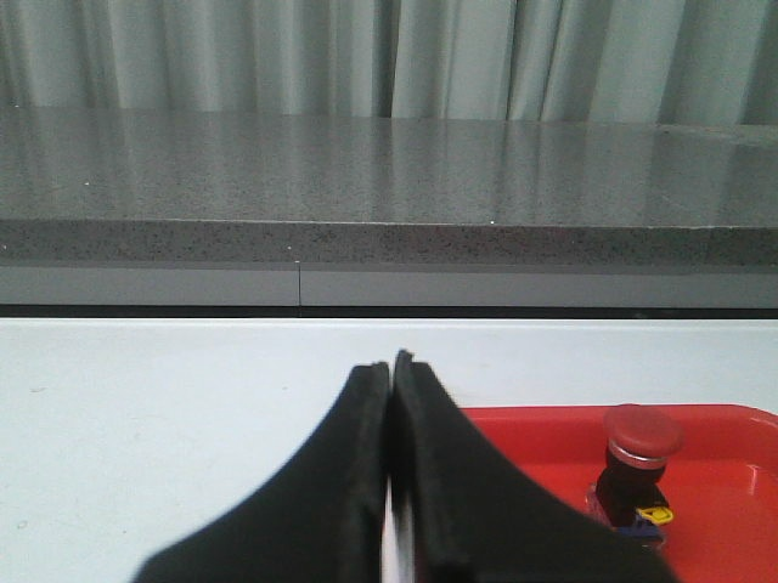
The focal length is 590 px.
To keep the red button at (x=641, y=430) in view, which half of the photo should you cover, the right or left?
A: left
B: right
A: left
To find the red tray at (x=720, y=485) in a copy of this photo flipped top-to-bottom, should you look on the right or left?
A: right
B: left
A: right
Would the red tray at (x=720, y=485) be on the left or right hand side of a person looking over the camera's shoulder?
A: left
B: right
B: right
